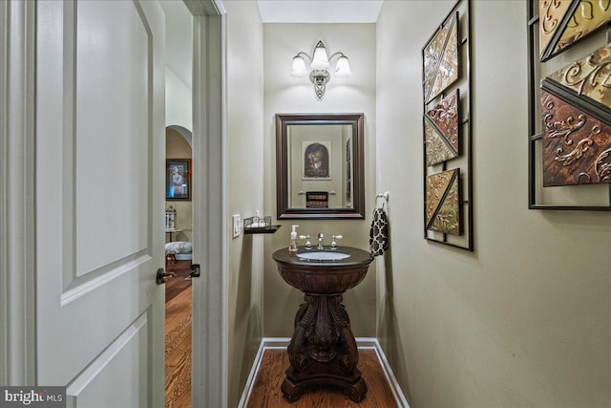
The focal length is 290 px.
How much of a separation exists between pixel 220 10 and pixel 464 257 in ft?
4.82

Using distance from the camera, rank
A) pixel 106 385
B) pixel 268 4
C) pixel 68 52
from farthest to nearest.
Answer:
pixel 268 4 > pixel 106 385 > pixel 68 52

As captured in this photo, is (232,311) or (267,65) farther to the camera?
(267,65)

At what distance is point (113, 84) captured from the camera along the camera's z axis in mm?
743

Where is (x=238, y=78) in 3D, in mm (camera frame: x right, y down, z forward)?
(-379, -705, 1617)

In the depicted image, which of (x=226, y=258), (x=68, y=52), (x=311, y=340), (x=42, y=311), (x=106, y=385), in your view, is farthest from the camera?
(x=311, y=340)

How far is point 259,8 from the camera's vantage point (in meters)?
2.25

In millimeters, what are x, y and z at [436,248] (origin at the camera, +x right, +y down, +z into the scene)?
(594, 203, 1298)

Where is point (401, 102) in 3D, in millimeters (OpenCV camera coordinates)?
(588, -620, 1758)

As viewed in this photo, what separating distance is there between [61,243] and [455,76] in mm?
1308

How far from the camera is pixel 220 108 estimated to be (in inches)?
52.3

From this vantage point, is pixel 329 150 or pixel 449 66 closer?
pixel 449 66

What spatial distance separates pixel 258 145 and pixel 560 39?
185cm

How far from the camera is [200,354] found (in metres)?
1.30

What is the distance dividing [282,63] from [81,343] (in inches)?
93.4

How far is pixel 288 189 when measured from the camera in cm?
245

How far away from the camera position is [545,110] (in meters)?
0.69

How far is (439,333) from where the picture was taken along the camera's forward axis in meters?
1.25

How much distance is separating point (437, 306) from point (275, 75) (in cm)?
211

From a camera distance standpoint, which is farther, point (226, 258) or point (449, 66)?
point (226, 258)

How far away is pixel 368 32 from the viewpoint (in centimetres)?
244

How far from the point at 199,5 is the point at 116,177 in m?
0.91

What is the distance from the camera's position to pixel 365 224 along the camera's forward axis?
2.44 metres
